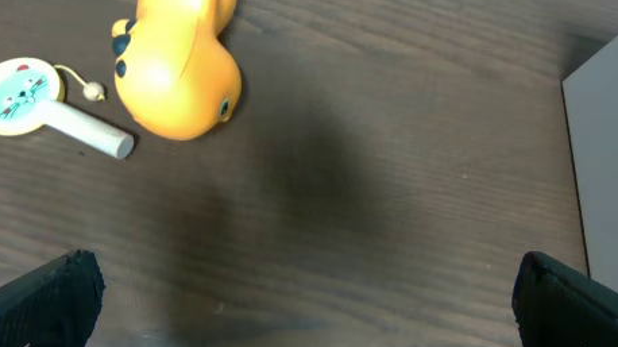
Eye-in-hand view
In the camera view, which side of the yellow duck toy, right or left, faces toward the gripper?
Right
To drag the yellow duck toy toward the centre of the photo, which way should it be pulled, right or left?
Right
